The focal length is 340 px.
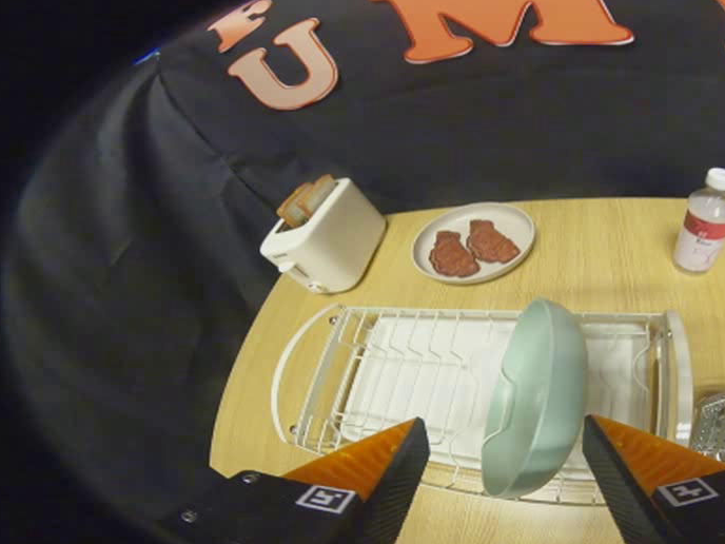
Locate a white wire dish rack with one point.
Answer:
(398, 377)

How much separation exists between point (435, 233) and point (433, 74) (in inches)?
12.23

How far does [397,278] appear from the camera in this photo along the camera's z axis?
1.818 feet

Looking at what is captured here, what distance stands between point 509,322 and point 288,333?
1.307 ft

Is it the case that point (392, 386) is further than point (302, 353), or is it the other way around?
point (302, 353)

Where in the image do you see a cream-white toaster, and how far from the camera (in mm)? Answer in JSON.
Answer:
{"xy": [328, 234], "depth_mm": 557}

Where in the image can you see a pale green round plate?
(536, 399)

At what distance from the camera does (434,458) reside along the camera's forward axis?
33.1 centimetres

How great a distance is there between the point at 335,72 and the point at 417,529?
780 mm

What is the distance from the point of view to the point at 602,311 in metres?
0.33

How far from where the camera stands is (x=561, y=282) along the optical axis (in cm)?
38.5

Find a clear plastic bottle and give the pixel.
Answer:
[705,225]

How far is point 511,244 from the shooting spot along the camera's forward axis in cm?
46.0

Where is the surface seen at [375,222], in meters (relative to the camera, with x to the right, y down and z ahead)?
(0.021, -0.104, 0.646)

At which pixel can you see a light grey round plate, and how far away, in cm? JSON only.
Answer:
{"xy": [477, 214], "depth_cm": 54.2}

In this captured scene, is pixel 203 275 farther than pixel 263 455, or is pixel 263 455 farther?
pixel 203 275

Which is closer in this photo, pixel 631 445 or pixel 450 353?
pixel 631 445

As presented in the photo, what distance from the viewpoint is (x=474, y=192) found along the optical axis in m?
0.61

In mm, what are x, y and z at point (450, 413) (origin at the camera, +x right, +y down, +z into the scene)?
(92, 186, 356)

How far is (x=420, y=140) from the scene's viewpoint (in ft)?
1.91

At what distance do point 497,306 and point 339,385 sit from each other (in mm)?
257

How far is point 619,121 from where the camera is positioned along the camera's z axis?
1.232 feet
